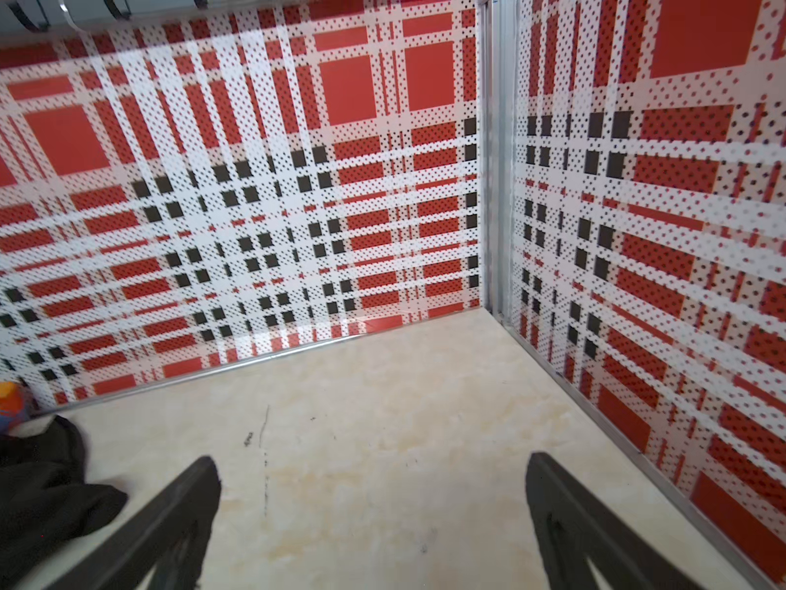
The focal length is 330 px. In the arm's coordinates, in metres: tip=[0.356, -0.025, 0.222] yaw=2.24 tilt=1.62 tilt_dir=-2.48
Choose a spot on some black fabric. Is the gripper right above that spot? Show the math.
Black fabric: pixel (34, 507)
Spot straight below the gripper: below the picture
Gap right in the picture ~ -0.351 m
Gap up in the picture ~ 0.146 m
Picture right, in the arm's axes = (cos(yaw), sin(yaw)) = (cos(2.24), sin(2.24)) = (-0.620, 0.784)
Picture up, in the arm's axes = (-sin(yaw), cos(yaw)) = (-0.784, -0.620)
Move = gap right * picture right + gap up * picture up = -0.351 * (-0.620, 0.784) + 0.146 * (-0.784, -0.620) = (0.103, -0.366) m
Target = tip + move = (0.356, -0.025) + (0.103, -0.366) = (0.459, -0.391) m
Distance to move = sqrt(0.103**2 + (-0.366)**2) = 0.380 m
Lined up (within 0.02 m)? 0.380 >= 0.02, so no
